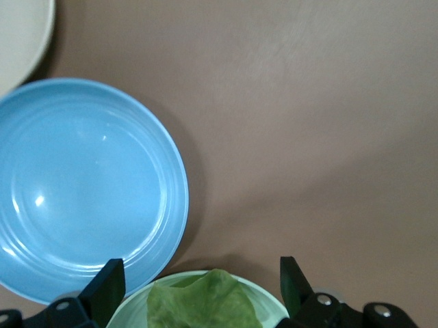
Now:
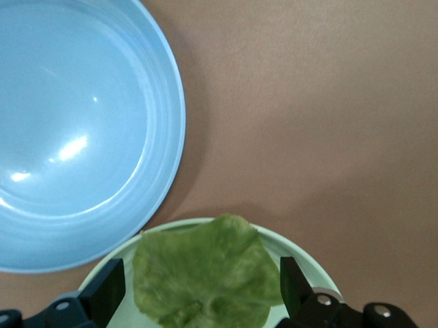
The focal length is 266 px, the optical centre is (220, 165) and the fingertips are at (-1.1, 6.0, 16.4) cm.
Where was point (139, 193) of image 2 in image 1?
[154, 250]
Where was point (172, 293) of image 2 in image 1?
[176, 323]
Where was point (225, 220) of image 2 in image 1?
[214, 273]
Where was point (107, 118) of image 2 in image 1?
[130, 193]
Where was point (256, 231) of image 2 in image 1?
[237, 280]
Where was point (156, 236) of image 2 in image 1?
[165, 287]
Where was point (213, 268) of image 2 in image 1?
[205, 308]
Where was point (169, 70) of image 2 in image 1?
[175, 159]
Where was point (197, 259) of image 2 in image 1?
[194, 304]
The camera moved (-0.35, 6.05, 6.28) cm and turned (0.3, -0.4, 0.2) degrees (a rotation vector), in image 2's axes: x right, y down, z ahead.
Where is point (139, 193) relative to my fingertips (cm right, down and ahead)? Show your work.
Same point in image 1: (154, 250)
Lens distortion: small
Corrected for the turn = (154, 250) rotated by (-0.3, 0.4, -0.2) degrees = (156, 252)
Parallax in y = 252 - 193 = 59 px
Pixels from centre = 252 - 165 = 87 px
Depth = (focal length · move down - pixels from centre · move ahead) / parallax = (266 · 6.05 - 87 · 6.28) / 59 = (1609.3 - 546.36) / 59 = 1062.94 / 59 = 18.0 cm
Right of the camera = (x - centre x) · depth / focal length = (139 - 220) · 18.0 / 266 = -5.5 cm
Down from the camera = (y - centre y) · depth / focal length = (193 - 165) · 18.0 / 266 = 1.9 cm
Offset = (right, down, depth) - fingertips = (-5.5, 1.9, 18.0) - (-1.1, 6.0, 16.4) = (-4.4, -4.1, 1.6) cm
Between the fingers? no
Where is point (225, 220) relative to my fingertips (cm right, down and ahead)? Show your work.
Same point in image 1: (214, 273)
Lens distortion: small
Corrected for the turn = (214, 273) rotated by (-0.3, 0.4, -0.2) degrees = (216, 275)
Parallax in y = 275 - 220 = 55 px
Pixels from centre = 275 - 165 = 110 px
Depth = (focal length · move down - pixels from centre · move ahead) / parallax = (266 · 6.05 - 110 · 6.28) / 55 = (1609.3 - 690.8) / 55 = 918.5 / 55 = 16.7 cm
Right of the camera = (x - centre x) · depth / focal length = (225 - 220) · 16.7 / 266 = 0.3 cm
Down from the camera = (y - centre y) · depth / focal length = (220 - 165) · 16.7 / 266 = 3.5 cm
Offset = (right, down, depth) - fingertips = (0.3, 3.5, 16.7) - (-1.1, 6.0, 16.4) = (1.4, -2.5, 0.3) cm
Between the fingers? no
